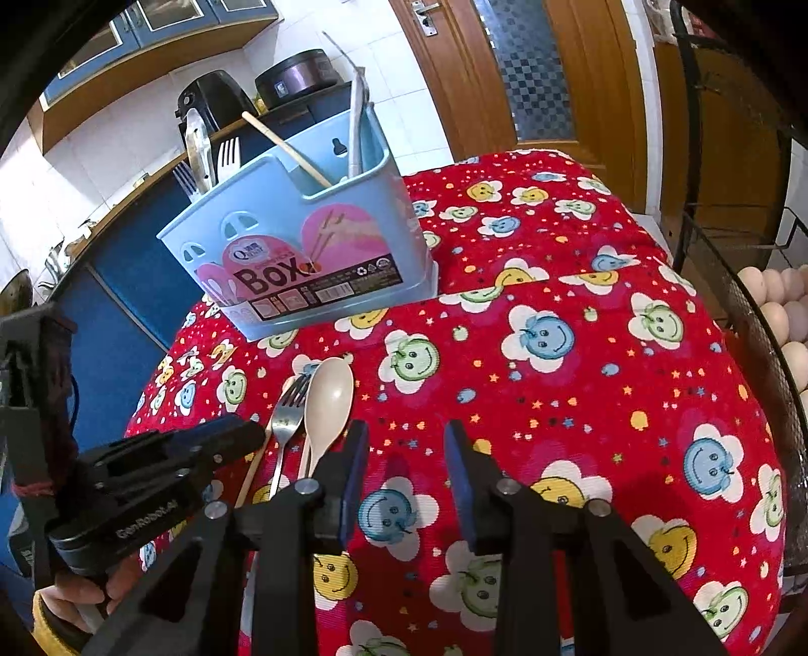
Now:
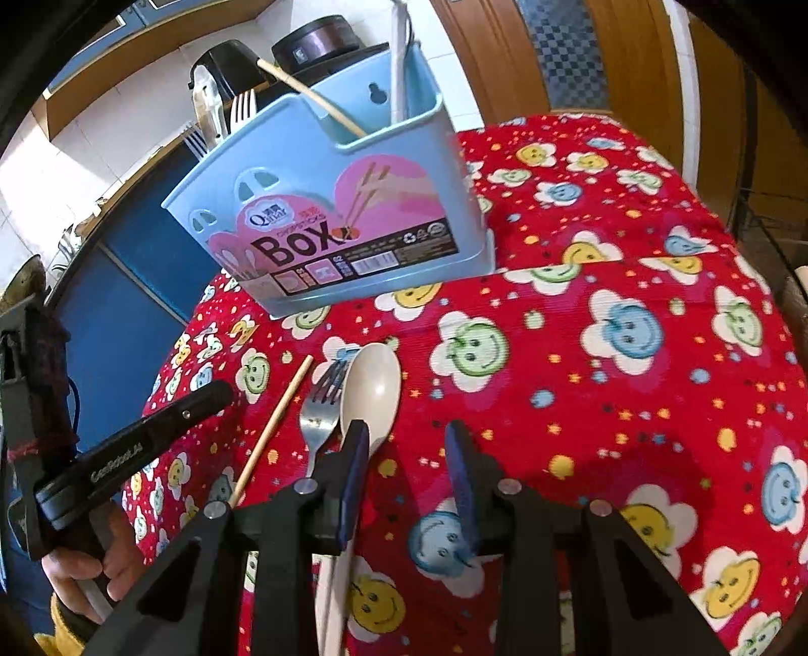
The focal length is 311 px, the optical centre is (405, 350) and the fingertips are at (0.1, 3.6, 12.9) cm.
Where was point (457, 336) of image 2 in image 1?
[399, 350]
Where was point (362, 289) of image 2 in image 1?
[324, 315]
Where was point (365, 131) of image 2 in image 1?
[328, 181]
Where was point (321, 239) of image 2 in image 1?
[290, 272]
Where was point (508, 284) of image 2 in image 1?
[441, 306]
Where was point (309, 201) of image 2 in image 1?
[281, 241]
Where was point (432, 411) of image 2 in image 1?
[378, 410]
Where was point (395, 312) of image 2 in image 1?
[350, 332]
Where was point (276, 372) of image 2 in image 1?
[253, 385]
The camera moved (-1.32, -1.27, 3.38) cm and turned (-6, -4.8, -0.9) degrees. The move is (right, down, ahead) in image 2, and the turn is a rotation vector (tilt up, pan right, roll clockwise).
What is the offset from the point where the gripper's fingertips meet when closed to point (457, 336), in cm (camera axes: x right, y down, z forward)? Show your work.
Same point in image 1: (399, 350)
Lens distortion: small
Corrected for the turn = (399, 350) rotated by (6, 4.8, 0.9) degrees = (425, 317)
Shift in x = 425 - 457 = -32 px
Pixels from centre = 425 - 405 = 20 px
Depth = (focal length × move right - pixels from centre × move ahead) / shift = (311 × (-1.32) - 20 × 3.38) / (-32) = (-410.52 - 67.6) / (-32) = -478.12 / (-32) = 14.9 cm
Right of the camera = (x - centre x) × depth / focal length = (457 - 405) × 14.9 / 311 = 2.5 cm
Down from the camera = (y - centre y) × depth / focal length = (336 - 350) × 14.9 / 311 = -0.7 cm
From the fingertips = (right, down, depth) - fingertips = (2.5, -0.7, 14.9) - (0.1, 3.6, 12.9) = (2.4, -4.3, 2.0) cm
Between the fingers? no
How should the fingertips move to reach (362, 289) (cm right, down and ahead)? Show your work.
Same point in image 1: (324, 315)
Lens distortion: too large to triangulate
Estimated depth ≈ 19.1 cm
Right of the camera = (x - centre x) × depth / focal length = (362 - 405) × 19.1 / 311 = -2.6 cm
Down from the camera = (y - centre y) × depth / focal length = (289 - 350) × 19.1 / 311 = -3.7 cm
From the fingertips = (right, down, depth) - fingertips = (-2.6, -3.7, 19.1) - (0.1, 3.6, 12.9) = (-2.7, -7.3, 6.2) cm
Between the fingers? no
